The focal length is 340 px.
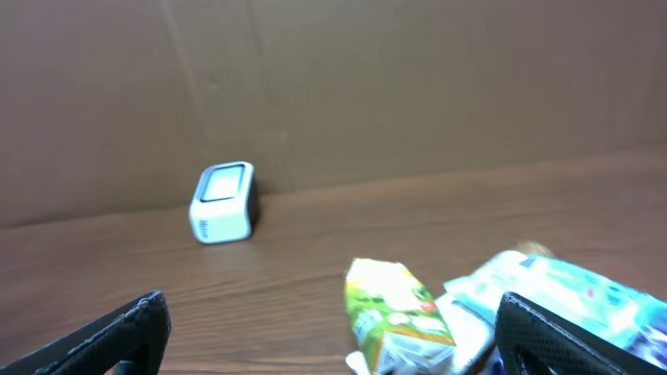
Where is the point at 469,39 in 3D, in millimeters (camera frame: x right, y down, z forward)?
(218, -230, 526)

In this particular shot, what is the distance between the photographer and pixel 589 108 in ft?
1.805

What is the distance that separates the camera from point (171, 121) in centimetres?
64.1

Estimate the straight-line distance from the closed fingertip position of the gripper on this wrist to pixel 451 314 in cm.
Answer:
22.9

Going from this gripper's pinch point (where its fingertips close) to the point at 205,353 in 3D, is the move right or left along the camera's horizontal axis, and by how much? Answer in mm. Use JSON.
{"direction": "left", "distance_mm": 127}

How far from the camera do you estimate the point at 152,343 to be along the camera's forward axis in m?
0.087

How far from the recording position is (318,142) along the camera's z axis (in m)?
0.626

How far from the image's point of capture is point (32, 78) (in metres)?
0.636

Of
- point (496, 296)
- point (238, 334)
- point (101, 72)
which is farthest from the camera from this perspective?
point (101, 72)

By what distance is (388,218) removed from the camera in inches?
20.21

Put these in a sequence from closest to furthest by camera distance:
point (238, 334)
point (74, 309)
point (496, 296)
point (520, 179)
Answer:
point (496, 296) < point (238, 334) < point (74, 309) < point (520, 179)

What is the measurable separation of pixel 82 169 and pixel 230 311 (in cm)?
54.9

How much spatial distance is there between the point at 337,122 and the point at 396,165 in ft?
0.444

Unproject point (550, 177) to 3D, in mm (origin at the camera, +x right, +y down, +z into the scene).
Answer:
(348, -13, 530)

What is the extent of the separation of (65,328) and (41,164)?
1.547 ft

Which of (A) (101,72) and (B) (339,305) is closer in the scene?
(B) (339,305)

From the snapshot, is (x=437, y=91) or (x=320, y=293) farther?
(x=437, y=91)

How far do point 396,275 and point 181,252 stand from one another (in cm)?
36.5

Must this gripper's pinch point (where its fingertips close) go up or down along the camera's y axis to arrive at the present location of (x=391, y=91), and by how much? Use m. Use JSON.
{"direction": "up", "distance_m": 0.196}

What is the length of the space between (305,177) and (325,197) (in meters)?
0.069

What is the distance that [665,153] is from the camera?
0.529 meters

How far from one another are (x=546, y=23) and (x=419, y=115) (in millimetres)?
226

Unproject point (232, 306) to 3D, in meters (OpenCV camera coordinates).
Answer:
(-0.116, 0.143, 0.399)

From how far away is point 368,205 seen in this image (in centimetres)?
55.8

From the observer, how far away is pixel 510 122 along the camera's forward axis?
573 millimetres

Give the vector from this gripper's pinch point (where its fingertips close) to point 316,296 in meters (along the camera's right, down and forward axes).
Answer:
(-0.016, 0.092, 0.295)

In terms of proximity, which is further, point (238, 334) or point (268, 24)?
point (268, 24)
